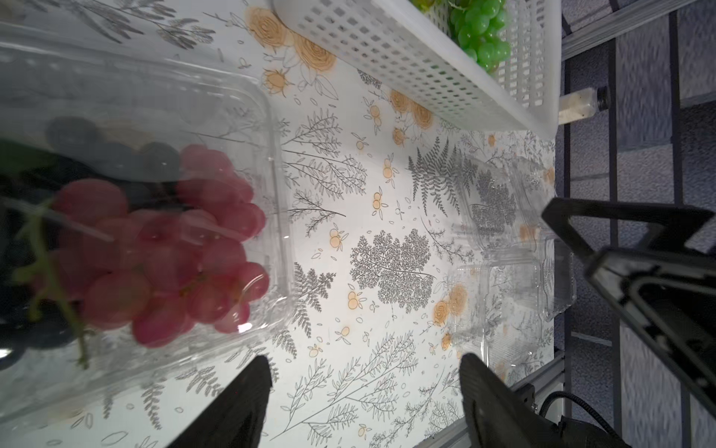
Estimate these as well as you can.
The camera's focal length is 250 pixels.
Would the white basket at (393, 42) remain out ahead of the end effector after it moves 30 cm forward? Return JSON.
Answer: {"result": false}
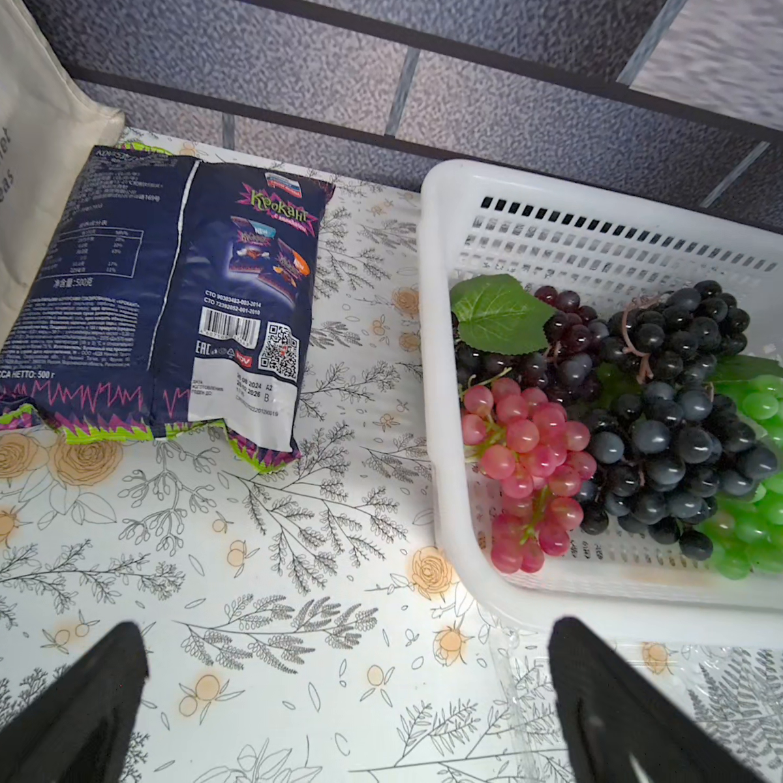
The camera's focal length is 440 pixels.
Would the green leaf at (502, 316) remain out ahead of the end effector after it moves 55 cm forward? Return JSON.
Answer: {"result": false}
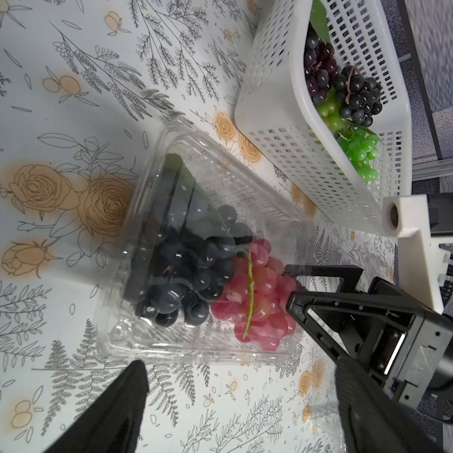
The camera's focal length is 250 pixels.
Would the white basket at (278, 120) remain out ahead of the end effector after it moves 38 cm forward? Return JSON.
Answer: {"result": false}
